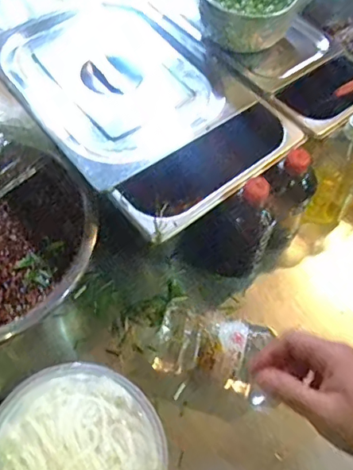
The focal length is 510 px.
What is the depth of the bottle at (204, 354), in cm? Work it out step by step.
Edge pixels: (153, 356), (271, 402)
Actual size ≈ 14.6 cm
Size in the image = √((271 - 153)² + (402 - 356)²) = 127 px
Depth = focal length · actual size / size in the image = 510 · 14.6 / 127 = 58.6 cm
